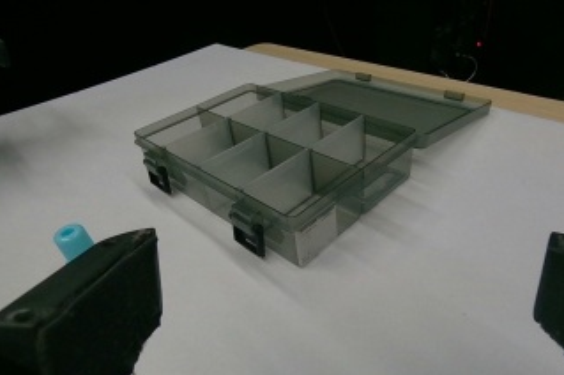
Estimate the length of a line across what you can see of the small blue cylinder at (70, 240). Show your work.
Actual size ≈ 1.8 cm
Endpoints: (59, 248), (85, 231)
Size in pixels = √((85 - 59)² + (248 - 231)²) = 31 px
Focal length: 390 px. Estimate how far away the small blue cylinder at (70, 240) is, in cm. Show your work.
Distance from the camera = focal length × actual size / size in pixels = 390 × 1.8 / 31 = 22.6 cm
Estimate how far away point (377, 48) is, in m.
1.42
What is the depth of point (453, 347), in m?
0.19
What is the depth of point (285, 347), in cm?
19.9
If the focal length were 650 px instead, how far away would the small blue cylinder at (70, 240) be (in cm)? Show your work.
Distance from the camera = focal length × actual size / size in pixels = 650 × 1.8 / 31 = 37.7 cm
